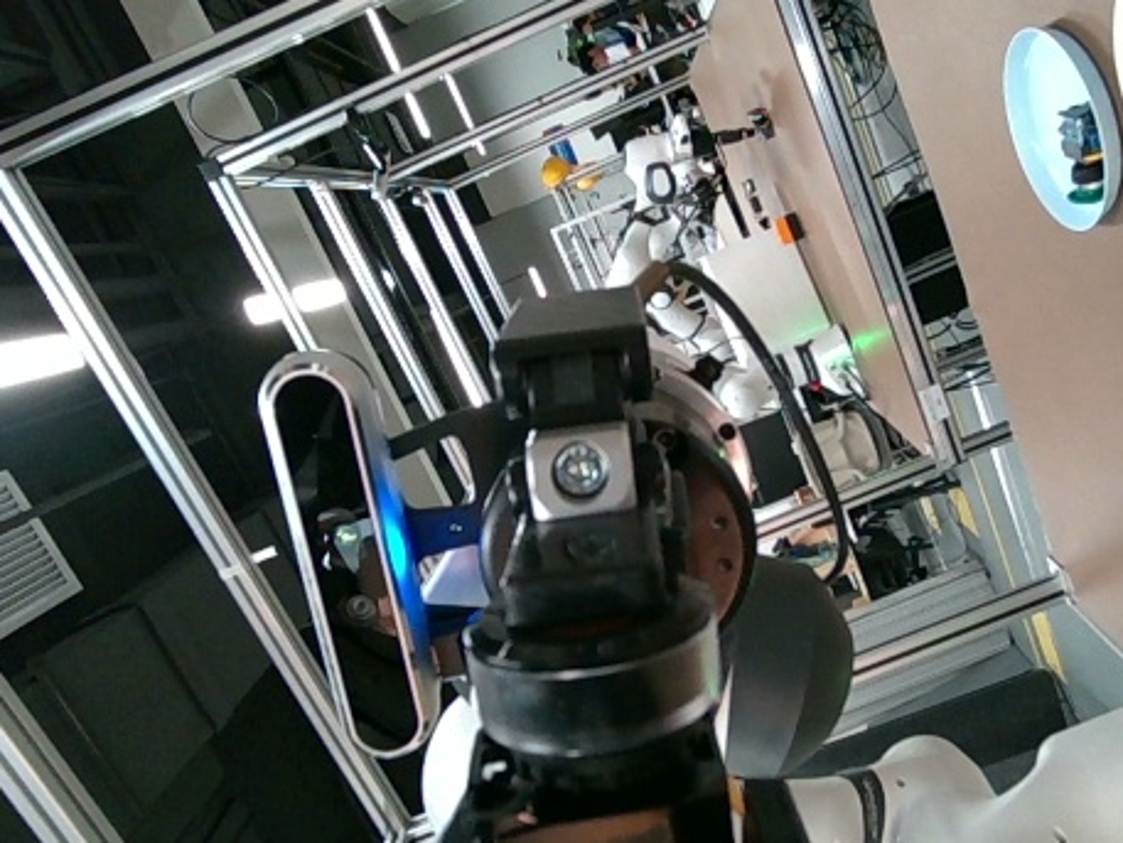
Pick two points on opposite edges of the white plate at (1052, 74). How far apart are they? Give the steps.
Physical span ~ 17.4 cm
Edges: (1039, 28), (1089, 228)
Span in pixels = sqrt((1089 - 1039)**2 + (228 - 28)**2) = 206 px
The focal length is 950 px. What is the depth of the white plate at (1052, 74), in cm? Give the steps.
Depth = focal length * physical span / span in pixels = 950 * 17.4 / 206 = 80.2 cm
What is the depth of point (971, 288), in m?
1.358
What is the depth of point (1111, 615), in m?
1.321
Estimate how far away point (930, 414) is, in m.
2.134
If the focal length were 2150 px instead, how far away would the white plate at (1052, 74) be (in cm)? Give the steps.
Depth = focal length * physical span / span in pixels = 2150 * 17.4 / 206 = 181.6 cm
